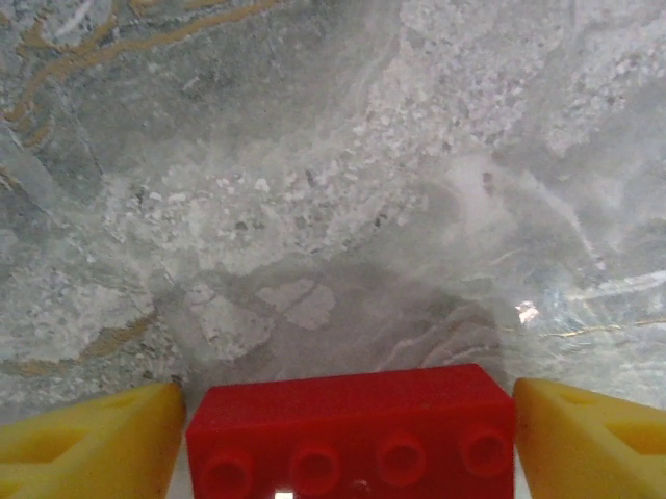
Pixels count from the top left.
(1) Give the depth of the spot at 290,189 relative to the camera. (in centimetres) Reply in plain English.
Solution: Looks like 9.0 centimeters.
(2) What's the distance from my viewpoint to the red studded plastic brick at pixel 351,426? (in centimetres) Reply in plain English.
Solution: Around 7.7 centimeters.
(3) depth from camera for the spot at 23,42
(in centimetres) Reply in plain English.
Solution: 8.4 centimeters, roughly.
(4) The spot at 414,22 — depth? (in centimetres) Reply in plain English.
Solution: Estimated at 8.7 centimeters.
(5) Measure the red studded plastic brick at pixel 351,426 to the spot at 23,42, straight line. (in centimetres) Reply in plain English.
Solution: The distance is about 10.2 centimeters.
(6) Distance of the spot at 506,300 from the lens? (in centimetres) Reply in plain English.
Solution: Looks like 9.6 centimeters.
